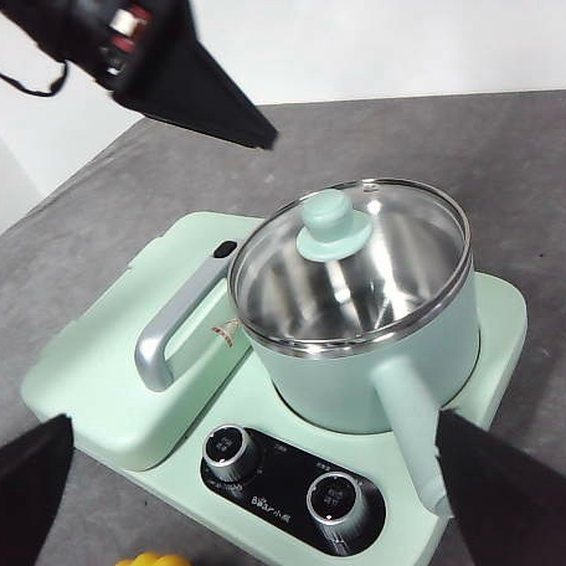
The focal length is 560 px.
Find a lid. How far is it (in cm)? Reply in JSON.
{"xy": [361, 260], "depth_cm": 34.6}
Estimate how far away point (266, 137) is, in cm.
31.1
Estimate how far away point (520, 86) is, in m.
0.712
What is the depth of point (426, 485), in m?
0.263
